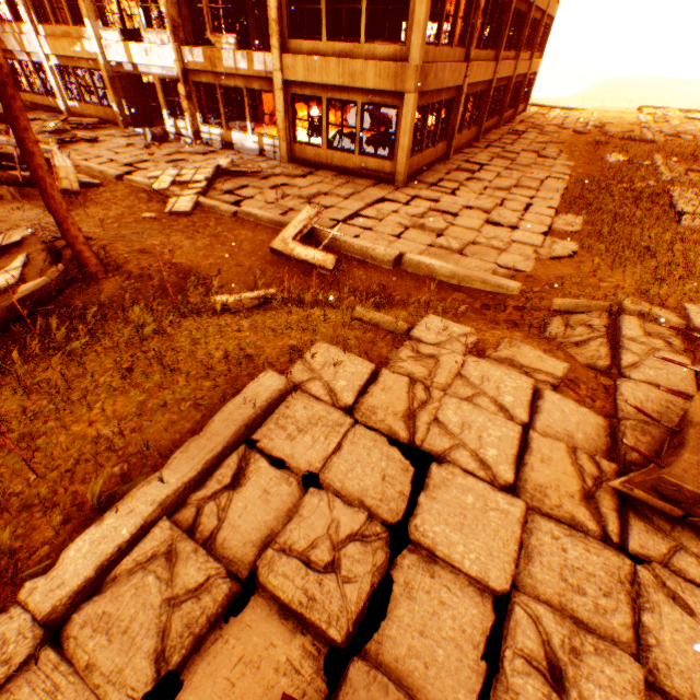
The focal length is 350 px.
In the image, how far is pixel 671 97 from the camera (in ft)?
234

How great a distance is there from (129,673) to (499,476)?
3017 millimetres

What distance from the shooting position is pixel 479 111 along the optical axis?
17797 millimetres

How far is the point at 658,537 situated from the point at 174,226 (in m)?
10.5

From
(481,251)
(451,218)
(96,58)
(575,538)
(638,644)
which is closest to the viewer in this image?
(638,644)

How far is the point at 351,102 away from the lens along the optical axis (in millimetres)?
11688

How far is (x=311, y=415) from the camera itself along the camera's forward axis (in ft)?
11.9

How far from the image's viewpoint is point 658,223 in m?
10.3

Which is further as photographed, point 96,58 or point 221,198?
point 96,58

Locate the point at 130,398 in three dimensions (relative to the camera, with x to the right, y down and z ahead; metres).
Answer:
(-2.41, 0.53, 3.84)

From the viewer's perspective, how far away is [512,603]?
245cm

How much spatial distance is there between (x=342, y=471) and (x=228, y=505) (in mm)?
1006

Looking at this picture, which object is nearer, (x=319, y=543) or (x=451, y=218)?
(x=319, y=543)

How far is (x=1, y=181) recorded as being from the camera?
9.71 meters

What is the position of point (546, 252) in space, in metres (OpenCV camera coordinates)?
(4.86, -2.43, 8.67)

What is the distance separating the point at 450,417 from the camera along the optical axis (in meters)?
3.70

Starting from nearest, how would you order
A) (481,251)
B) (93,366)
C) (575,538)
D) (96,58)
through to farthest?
(575,538) → (93,366) → (481,251) → (96,58)

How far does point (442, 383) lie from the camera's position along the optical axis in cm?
404

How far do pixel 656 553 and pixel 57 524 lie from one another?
487 cm

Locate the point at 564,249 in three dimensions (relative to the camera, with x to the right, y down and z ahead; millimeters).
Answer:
(5306, -2471, 8641)

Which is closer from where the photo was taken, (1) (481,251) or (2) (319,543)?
(2) (319,543)

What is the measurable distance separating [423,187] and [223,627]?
13.1 metres

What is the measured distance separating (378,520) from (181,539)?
1527 millimetres
